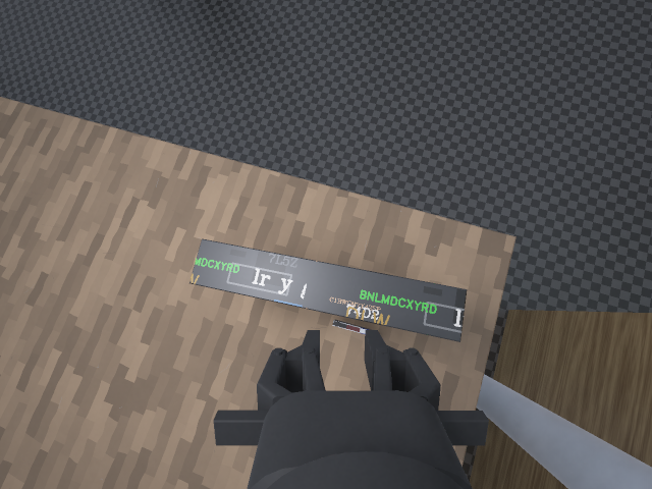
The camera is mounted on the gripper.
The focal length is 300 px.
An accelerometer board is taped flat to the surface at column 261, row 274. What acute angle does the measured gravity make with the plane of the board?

Roughly 90°.

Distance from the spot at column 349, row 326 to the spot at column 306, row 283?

Roughly 15.2 cm.

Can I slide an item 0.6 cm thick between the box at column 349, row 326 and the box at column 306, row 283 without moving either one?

Yes.

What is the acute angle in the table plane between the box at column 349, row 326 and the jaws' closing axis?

Roughly 14°.

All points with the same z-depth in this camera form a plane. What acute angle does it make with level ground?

Roughly 13°.

